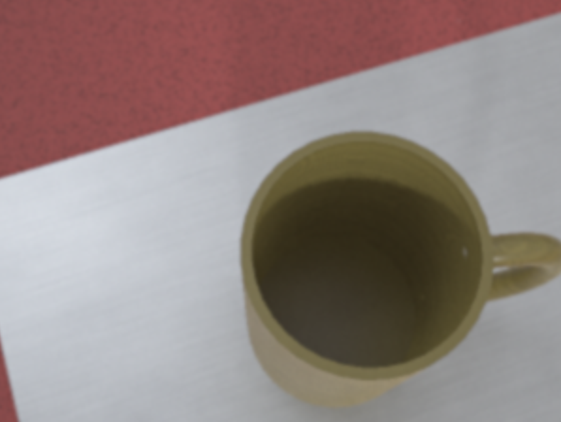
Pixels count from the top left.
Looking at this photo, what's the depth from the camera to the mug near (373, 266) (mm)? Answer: It's about 317 mm away.
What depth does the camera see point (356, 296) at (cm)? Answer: Depth: 31.3 cm.
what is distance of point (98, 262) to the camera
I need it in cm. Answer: Depth: 31.9 cm.
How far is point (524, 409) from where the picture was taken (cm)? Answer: 30.6 cm from the camera.
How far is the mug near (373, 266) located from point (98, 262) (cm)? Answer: The distance is about 10.8 cm.
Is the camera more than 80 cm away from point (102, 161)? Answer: No
